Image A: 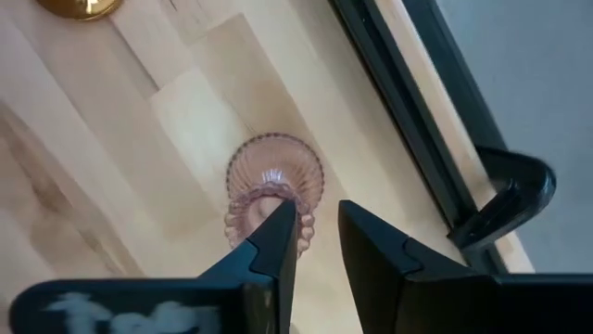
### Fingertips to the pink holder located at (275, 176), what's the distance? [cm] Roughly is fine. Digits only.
10

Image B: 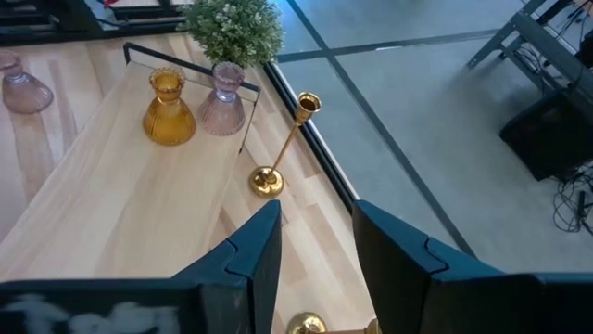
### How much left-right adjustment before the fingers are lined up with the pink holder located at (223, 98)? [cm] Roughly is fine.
left by 11

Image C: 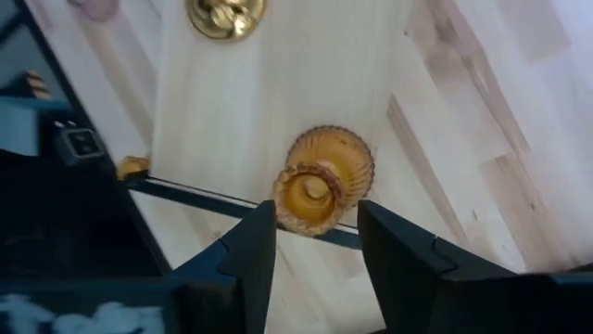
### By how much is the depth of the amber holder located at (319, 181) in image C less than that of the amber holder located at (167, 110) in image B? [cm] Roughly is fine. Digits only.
22

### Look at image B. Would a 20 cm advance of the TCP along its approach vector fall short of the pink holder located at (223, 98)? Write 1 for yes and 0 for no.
1

